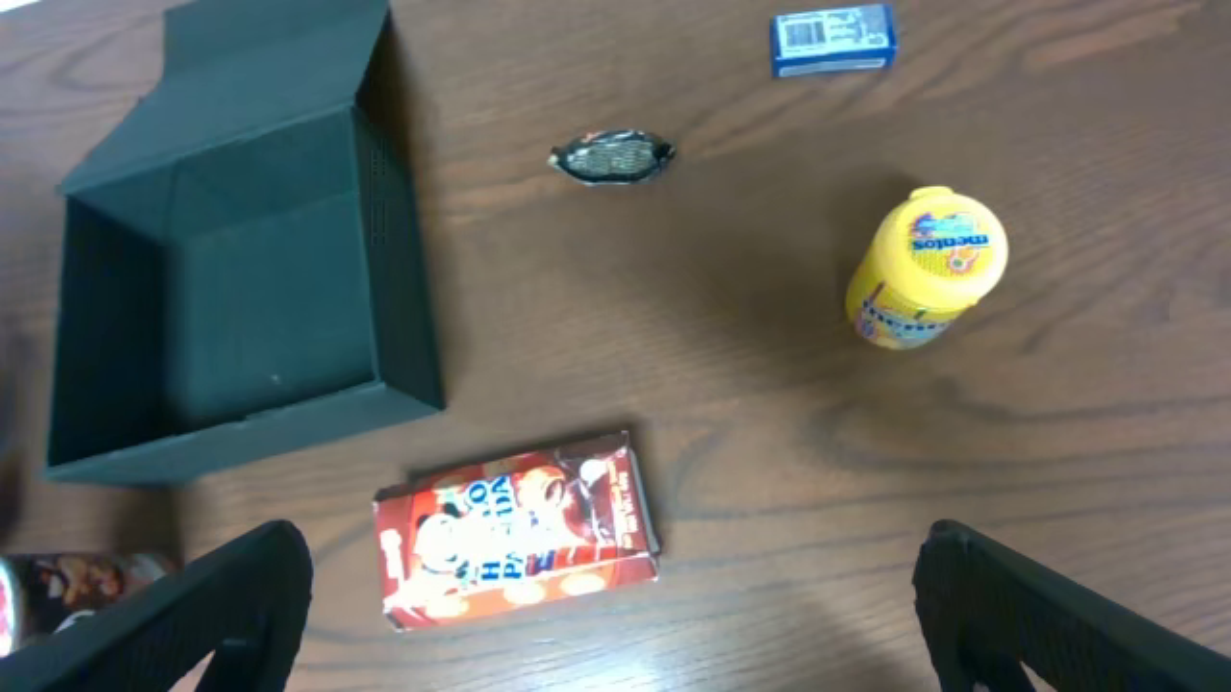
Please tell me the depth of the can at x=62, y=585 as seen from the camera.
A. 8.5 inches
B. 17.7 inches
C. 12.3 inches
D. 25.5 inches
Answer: C
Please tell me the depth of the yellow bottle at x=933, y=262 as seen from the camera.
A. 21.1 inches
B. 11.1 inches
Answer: B
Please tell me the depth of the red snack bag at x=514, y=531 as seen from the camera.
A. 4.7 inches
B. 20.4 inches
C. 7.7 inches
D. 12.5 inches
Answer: D
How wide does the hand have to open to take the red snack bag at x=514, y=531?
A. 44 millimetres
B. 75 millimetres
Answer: B
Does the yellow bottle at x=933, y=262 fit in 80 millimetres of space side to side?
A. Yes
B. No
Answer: A
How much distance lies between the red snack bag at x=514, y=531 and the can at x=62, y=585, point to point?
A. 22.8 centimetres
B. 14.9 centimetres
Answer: A
